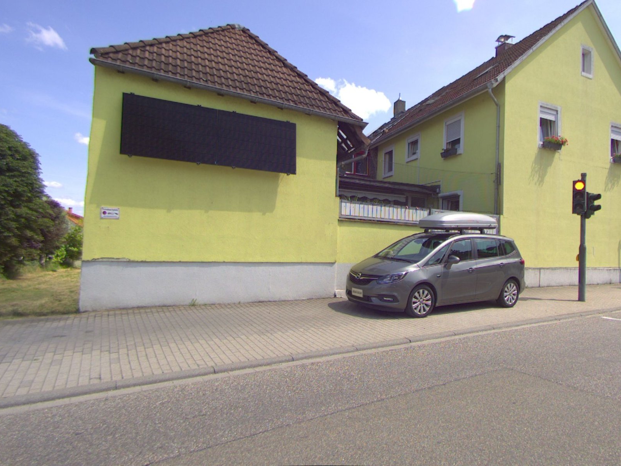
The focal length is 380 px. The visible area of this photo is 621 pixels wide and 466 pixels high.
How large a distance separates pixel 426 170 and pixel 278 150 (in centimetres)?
870

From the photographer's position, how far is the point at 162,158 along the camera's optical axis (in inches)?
301

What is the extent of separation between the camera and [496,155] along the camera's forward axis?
1168 centimetres

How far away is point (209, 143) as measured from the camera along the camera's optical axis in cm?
782

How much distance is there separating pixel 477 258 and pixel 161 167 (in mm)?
6779

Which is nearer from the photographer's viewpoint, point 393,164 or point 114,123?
point 114,123

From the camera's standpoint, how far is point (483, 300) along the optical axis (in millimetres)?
8862

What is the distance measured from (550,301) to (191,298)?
8.41m

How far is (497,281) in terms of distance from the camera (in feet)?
27.6

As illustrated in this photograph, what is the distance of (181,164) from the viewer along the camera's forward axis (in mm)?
7793

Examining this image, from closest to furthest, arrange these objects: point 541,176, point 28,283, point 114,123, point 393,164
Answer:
point 114,123
point 541,176
point 393,164
point 28,283

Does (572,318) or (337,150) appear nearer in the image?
(572,318)

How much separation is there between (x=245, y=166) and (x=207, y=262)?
2.10m

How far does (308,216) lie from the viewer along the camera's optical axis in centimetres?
885

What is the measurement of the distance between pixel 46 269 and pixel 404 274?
43586 mm

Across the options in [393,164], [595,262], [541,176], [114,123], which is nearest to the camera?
[114,123]

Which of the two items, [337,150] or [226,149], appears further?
[337,150]

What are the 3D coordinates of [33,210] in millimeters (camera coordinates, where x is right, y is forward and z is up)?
(-22497, 32218, 1758)

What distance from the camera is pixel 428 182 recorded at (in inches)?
596

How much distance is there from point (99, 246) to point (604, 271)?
1622 centimetres

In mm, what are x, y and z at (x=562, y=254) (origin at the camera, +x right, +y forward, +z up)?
(8691, 12756, -710)

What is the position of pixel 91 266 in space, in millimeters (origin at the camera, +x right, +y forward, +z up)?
(-4005, 7188, -594)

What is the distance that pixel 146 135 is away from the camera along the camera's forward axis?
7.33 m
